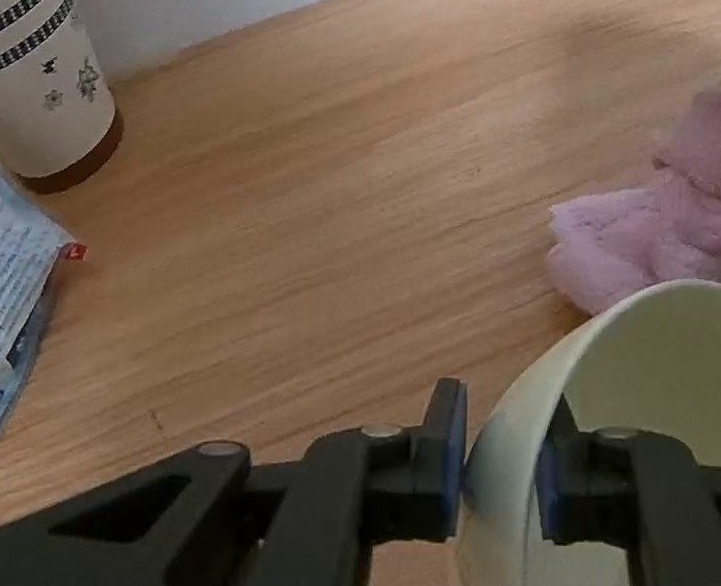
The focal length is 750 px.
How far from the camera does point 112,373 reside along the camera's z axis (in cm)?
29.0

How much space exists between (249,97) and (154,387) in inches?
6.35

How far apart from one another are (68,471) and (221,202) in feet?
0.443

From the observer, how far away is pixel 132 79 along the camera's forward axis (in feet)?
1.319

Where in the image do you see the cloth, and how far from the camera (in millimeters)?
(689, 200), 246 millimeters

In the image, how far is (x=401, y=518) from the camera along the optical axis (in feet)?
0.321

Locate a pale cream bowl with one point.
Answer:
[659,411]

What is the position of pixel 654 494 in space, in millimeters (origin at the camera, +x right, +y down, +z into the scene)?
(33, 24, 81)

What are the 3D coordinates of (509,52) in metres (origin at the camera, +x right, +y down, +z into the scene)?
(0.072, -0.118, 0.349)

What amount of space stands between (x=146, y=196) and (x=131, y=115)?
0.066 m

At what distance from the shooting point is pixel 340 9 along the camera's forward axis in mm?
397

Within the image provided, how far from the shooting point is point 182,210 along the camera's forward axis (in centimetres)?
33.3

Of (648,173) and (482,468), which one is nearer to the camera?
(482,468)

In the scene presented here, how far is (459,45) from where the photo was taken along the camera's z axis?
35.9 centimetres

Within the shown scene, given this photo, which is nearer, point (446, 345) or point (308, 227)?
point (446, 345)

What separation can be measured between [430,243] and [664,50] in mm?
159

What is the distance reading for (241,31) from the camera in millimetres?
404

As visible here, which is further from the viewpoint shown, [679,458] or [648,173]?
[648,173]

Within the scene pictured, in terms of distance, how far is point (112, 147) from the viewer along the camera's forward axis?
36.7cm
